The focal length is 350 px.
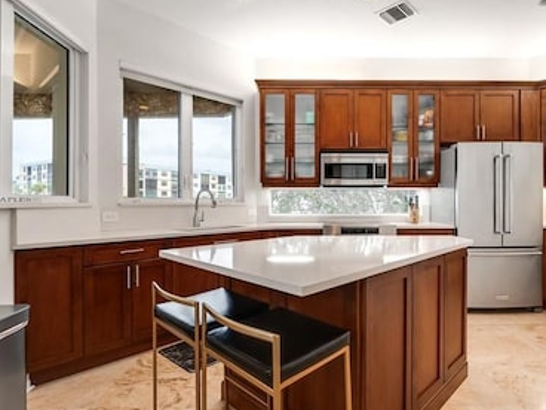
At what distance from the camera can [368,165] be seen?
3.97 metres

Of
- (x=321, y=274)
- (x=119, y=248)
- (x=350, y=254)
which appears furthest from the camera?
(x=119, y=248)

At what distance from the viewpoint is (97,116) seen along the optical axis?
308cm

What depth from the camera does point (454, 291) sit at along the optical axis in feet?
6.43

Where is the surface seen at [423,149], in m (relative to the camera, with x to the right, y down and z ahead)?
(1.78, -0.65, 3.96)

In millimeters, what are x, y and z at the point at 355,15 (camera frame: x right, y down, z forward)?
(805, -1809, 3290)

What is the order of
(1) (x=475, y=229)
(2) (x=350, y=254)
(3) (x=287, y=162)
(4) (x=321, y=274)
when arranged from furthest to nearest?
(3) (x=287, y=162), (1) (x=475, y=229), (2) (x=350, y=254), (4) (x=321, y=274)

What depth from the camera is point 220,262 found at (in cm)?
145

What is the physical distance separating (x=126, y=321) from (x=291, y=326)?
1783 mm

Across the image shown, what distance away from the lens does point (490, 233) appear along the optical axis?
3.40 m

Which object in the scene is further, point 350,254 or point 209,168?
point 209,168

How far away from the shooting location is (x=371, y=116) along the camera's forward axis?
399cm

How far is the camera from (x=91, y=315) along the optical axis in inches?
98.7

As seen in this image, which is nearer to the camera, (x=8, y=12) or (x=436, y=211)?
(x=8, y=12)

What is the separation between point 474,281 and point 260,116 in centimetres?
292

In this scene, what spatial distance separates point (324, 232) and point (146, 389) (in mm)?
2255

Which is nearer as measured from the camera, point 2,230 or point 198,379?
point 198,379

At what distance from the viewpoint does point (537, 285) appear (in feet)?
10.9

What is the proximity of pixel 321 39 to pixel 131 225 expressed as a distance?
2.75 metres

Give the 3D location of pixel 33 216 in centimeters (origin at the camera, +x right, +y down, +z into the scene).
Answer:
(-145, 7, 233)

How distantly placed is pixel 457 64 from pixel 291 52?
2.04 metres

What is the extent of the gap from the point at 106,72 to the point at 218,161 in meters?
1.40

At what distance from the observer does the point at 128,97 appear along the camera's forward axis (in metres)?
3.38
